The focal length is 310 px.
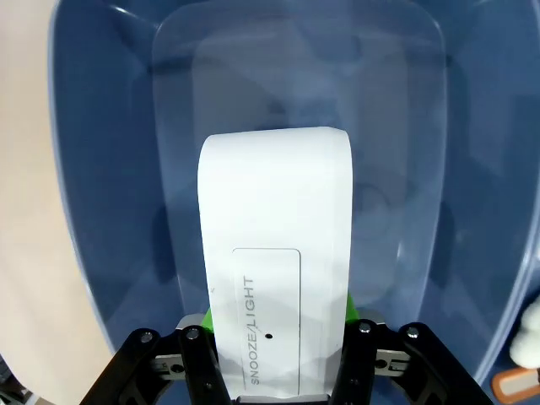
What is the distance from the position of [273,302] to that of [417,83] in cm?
14.9

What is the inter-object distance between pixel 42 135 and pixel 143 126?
4.67 inches

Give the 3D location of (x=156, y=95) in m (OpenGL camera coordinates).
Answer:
(-0.071, 0.069, -0.174)

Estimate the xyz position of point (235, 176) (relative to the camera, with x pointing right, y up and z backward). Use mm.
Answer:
(-10, 9, -86)

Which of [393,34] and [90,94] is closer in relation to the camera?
[90,94]

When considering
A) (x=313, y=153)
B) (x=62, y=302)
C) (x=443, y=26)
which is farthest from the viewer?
(x=62, y=302)

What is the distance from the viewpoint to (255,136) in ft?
0.298

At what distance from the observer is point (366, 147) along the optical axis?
174 mm

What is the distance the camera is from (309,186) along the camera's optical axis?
0.279ft

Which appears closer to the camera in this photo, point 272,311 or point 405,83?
point 272,311

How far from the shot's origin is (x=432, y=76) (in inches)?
6.09

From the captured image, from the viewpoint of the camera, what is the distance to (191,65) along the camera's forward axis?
16.7 centimetres

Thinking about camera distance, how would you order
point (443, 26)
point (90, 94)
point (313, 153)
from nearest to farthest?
1. point (313, 153)
2. point (90, 94)
3. point (443, 26)

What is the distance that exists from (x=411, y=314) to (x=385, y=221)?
0.268 ft

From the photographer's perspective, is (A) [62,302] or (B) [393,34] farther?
(A) [62,302]

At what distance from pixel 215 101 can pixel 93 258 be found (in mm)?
112

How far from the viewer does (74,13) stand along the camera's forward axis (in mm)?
92

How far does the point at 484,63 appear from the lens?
114 millimetres

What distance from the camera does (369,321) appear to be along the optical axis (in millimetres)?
103

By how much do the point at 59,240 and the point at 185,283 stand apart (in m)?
0.129

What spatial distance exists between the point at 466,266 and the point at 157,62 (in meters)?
0.219

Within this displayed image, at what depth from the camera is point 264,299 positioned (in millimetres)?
94

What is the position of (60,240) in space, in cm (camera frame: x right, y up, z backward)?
(-18.7, -2.9, -22.8)
